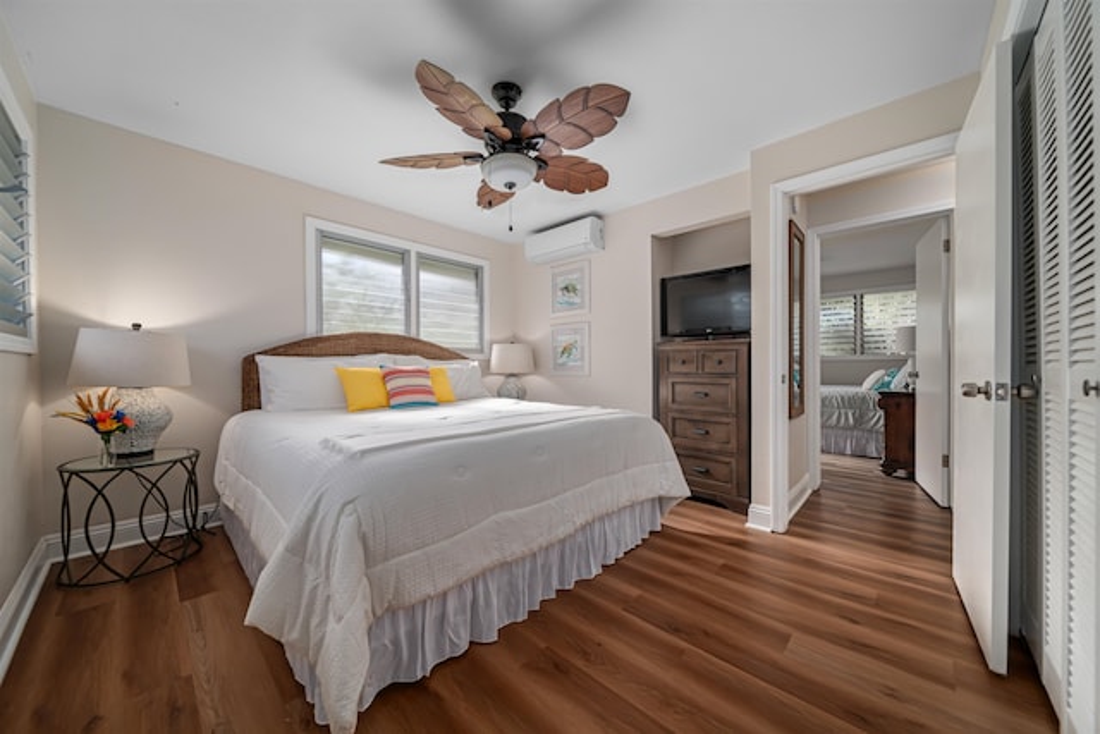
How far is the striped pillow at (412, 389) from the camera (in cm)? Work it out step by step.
Endpoints: (384, 387), (433, 387)
Physical size ≈ 34.3 cm
Apparent size = 433 − 384 = 49 px
Focal length ≈ 420 px
Depth = focal length × physical size ÷ apparent size = 420 × 34.3 ÷ 49 = 294.0 cm
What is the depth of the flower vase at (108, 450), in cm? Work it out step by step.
Endpoints: (105, 434), (108, 467)
Physical size ≈ 16.2 cm
Apparent size = √((108 − 105)² + (467 − 434)²) = 33 px
Depth = focal length × physical size ÷ apparent size = 420 × 16.2 ÷ 33 = 206.2 cm
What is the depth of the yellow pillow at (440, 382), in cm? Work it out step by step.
Endpoints: (435, 366), (446, 403)
Physical size ≈ 29.6 cm
Apparent size = √((446 − 435)² + (403 − 366)²) = 39 px
Depth = focal length × physical size ÷ apparent size = 420 × 29.6 ÷ 39 = 318.8 cm
